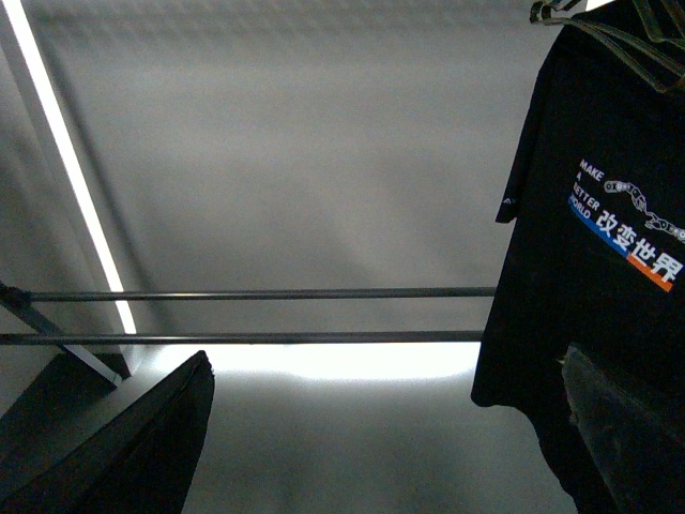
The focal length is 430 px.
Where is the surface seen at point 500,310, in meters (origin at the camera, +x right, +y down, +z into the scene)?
(0.306, 0.092, 0.823)

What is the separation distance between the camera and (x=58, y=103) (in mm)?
1163

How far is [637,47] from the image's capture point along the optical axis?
1.321 ft

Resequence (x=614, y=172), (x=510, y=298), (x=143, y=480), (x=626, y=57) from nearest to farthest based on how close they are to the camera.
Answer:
1. (x=143, y=480)
2. (x=626, y=57)
3. (x=614, y=172)
4. (x=510, y=298)

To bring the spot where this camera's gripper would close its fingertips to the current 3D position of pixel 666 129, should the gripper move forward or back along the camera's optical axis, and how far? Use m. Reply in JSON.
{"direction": "forward", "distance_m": 0.378}

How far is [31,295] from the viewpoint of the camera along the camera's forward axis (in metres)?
1.05

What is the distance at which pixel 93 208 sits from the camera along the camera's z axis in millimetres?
1319

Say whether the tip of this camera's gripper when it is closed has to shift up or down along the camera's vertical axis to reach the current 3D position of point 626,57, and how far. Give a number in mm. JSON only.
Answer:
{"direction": "up", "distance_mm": 222}

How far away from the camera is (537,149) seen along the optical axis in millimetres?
681

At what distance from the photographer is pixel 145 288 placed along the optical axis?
148.2 cm

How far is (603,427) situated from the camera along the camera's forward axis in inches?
3.40

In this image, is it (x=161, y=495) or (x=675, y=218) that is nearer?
(x=161, y=495)

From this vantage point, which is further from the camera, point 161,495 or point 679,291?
point 679,291

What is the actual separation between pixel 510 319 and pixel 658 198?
13.86 inches

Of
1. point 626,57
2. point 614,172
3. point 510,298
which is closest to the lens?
point 626,57

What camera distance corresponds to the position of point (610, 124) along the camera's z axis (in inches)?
22.15

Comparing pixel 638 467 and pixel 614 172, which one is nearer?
pixel 638 467

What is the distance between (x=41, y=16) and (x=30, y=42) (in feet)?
0.23

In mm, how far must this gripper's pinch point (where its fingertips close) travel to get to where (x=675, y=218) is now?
550

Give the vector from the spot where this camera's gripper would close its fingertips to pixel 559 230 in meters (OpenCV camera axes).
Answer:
(0.345, -0.074, 0.590)

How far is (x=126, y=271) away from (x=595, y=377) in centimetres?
156.8

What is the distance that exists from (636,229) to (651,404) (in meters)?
0.57

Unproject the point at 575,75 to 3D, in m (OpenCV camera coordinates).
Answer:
(0.331, -0.266, 0.601)

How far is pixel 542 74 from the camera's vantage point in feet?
2.09

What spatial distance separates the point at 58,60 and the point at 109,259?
0.60 meters

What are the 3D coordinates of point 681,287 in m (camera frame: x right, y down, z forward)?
(0.394, 0.029, 0.490)

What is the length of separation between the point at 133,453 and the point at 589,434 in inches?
3.55
